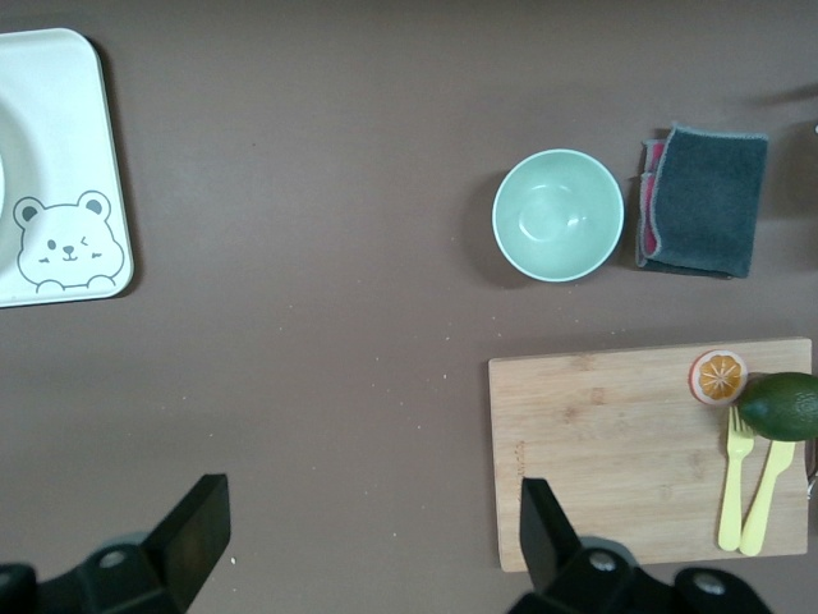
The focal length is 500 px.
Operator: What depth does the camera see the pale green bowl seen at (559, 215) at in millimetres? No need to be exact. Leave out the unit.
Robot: 493
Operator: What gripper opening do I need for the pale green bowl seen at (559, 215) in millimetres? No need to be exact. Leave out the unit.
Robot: 119
